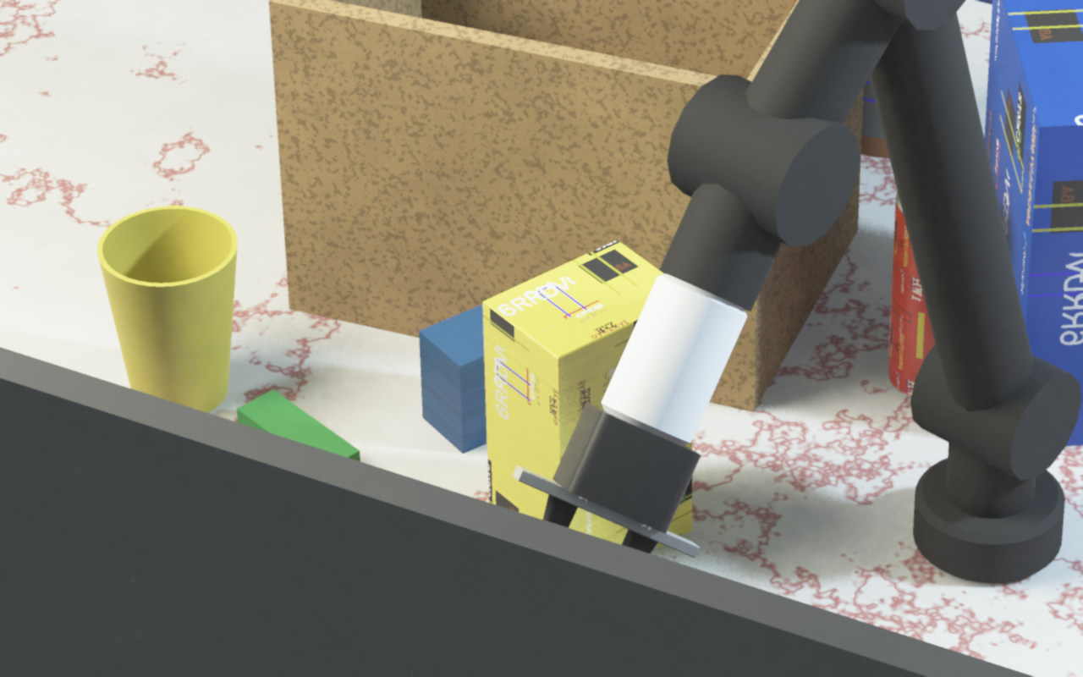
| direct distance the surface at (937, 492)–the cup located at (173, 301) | 0.45 m |
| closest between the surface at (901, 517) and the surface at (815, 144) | The surface at (815, 144) |
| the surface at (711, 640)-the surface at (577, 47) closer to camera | The surface at (711, 640) |
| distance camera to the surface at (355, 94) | 2.33 m |
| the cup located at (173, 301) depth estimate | 2.29 m |
